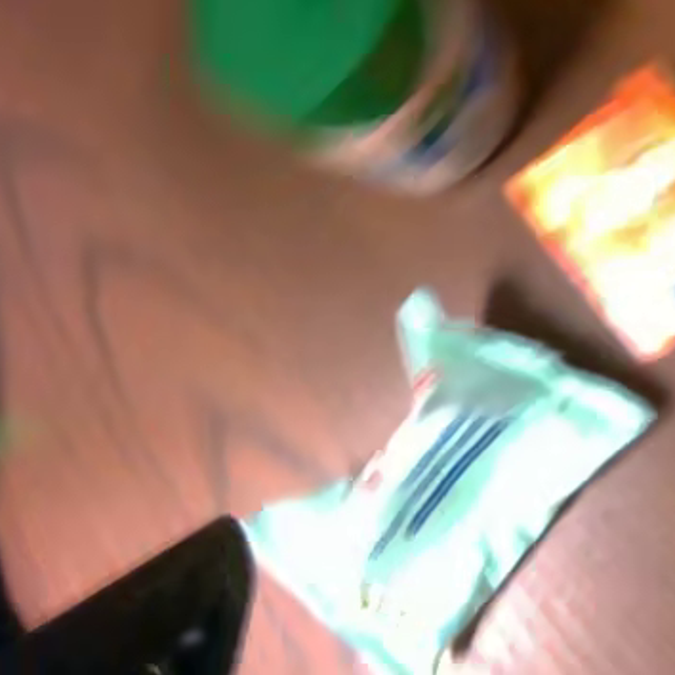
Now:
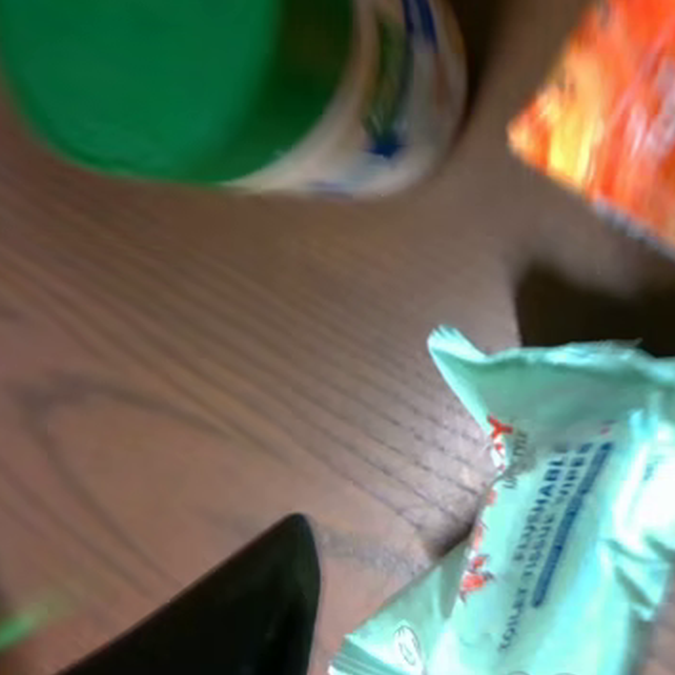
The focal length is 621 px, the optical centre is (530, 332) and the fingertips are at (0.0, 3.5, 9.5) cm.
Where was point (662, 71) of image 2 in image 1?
[637, 164]
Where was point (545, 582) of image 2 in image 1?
[421, 518]
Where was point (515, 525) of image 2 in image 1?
[412, 458]
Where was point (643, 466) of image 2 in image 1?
[530, 446]
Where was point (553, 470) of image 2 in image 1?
[457, 423]
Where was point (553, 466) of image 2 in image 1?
[458, 420]
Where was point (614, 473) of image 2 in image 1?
[505, 444]
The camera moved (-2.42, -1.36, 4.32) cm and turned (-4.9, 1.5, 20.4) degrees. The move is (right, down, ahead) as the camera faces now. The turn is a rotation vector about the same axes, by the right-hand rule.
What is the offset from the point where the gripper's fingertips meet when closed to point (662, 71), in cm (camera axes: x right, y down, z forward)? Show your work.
Same point in image 1: (637, 164)
Lens distortion: small
Without the rotation = (637, 164) rotated by (4.9, -1.5, -20.4) degrees = (547, 82)
Parallax in x = 547 - 662 = -115 px
Pixels from centre = 547 - 530 = 17 px
Depth = (focal length * move right - pixels from centre * move ahead) / parallax = (621 * (-2.42) - 17 * 4.32) / (-115) = (-1502.82 - 73.44) / (-115) = -1576.26 / (-115) = 13.7 cm
Right of the camera = (x - centre x) * depth / focal length = (662 - 530) * 13.7 / 621 = 2.9 cm
Down from the camera = (y - centre y) * depth / focal length = (71 - 332) * 13.7 / 621 = -5.8 cm
Offset = (right, down, depth) - fingertips = (2.9, -5.8, 13.7) - (0.0, 3.5, 9.5) = (2.9, -9.3, 4.2) cm
Between the fingers? no
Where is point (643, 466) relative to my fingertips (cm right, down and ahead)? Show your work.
Same point in image 1: (530, 446)
Lens distortion: small
Without the rotation = (530, 446) rotated by (4.9, -1.5, -20.4) degrees = (544, 389)
Parallax in x = 544 - 643 = -99 px
Pixels from centre = 544 - 530 = 14 px
Depth = (focal length * move right - pixels from centre * move ahead) / parallax = (621 * (-2.42) - 14 * 4.32) / (-99) = (-1502.82 - 60.48) / (-99) = -1563.3 / (-99) = 15.8 cm
Right of the camera = (x - centre x) * depth / focal length = (643 - 530) * 15.8 / 621 = 2.9 cm
Down from the camera = (y - centre y) * depth / focal length = (466 - 332) * 15.8 / 621 = 3.4 cm
Offset = (right, down, depth) - fingertips = (2.9, 3.4, 15.8) - (0.0, 3.5, 9.5) = (2.9, -0.1, 6.3) cm
Between the fingers? no
